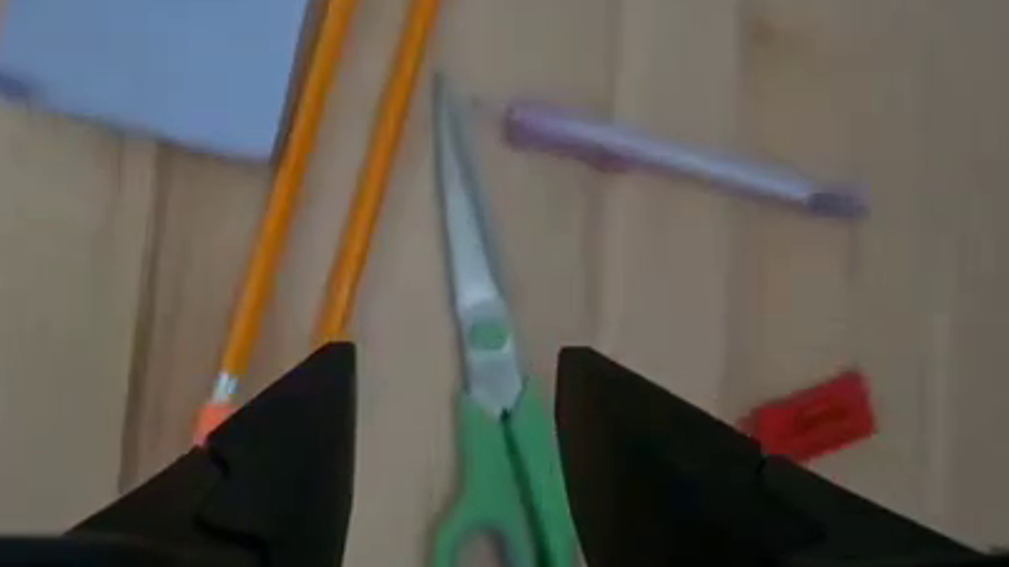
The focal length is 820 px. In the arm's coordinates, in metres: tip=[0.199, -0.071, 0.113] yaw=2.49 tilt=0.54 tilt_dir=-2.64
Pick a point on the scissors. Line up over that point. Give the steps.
Scissors: at (503, 470)
Going straight down, the gripper lands at: (325, 379)
Offset right in the picture ≈ 0.053 m
Offset up in the picture ≈ -0.026 m
Picture right, in the arm's axes = (cos(yaw), sin(yaw)) = (cos(2.49), sin(2.49)) = (-0.795, 0.606)
Picture up, in the arm's axes = (-sin(yaw), cos(yaw)) = (-0.606, -0.795)
Move = offset right · picture right + offset up · picture up = 0.053 · (-0.795, 0.606) + (-0.026) · (-0.606, -0.795) = (-0.026, 0.053) m
New position = tip + move = (0.199, -0.071) + (-0.026, 0.053) = (0.173, -0.018) m
Length of the move = √((-0.026)² + 0.053²) = 0.059 m
Lined up to begin with (within 0.02 m)? 0.059 ≥ 0.02, so no
